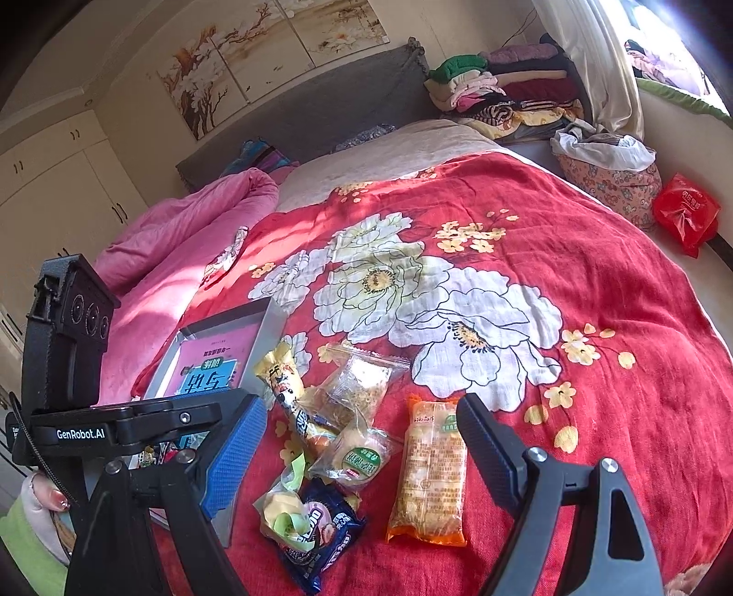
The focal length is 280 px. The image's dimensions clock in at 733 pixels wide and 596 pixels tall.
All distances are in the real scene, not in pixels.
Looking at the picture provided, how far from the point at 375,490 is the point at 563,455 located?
0.124 meters

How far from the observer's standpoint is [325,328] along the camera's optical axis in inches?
12.05

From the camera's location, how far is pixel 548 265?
223 millimetres

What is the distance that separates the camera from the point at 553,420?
0.140 m

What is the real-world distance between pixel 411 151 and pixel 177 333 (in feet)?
2.886

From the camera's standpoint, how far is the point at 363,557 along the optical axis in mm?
134

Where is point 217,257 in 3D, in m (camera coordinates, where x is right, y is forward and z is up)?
(-0.377, 0.644, 0.163)

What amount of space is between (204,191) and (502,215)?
0.996 metres

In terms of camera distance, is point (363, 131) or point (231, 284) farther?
point (363, 131)

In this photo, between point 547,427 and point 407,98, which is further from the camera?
point 407,98

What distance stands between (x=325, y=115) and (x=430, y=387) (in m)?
2.027

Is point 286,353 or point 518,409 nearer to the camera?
point 518,409

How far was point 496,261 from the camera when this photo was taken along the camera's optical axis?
0.262 metres

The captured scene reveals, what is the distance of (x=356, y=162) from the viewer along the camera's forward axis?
0.998 metres

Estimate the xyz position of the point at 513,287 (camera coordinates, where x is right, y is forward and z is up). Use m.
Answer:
(0.131, 0.221, 0.029)

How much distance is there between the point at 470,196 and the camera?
1.323 ft

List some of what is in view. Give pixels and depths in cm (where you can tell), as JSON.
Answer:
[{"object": "orange-edged pack", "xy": [431, 472], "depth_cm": 14.4}, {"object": "red bag", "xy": [685, 213]}, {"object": "pink quilt", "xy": [174, 239], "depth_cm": 71.3}, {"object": "blue wrapper", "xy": [321, 537], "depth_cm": 14.3}]

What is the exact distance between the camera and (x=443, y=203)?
41.7 centimetres
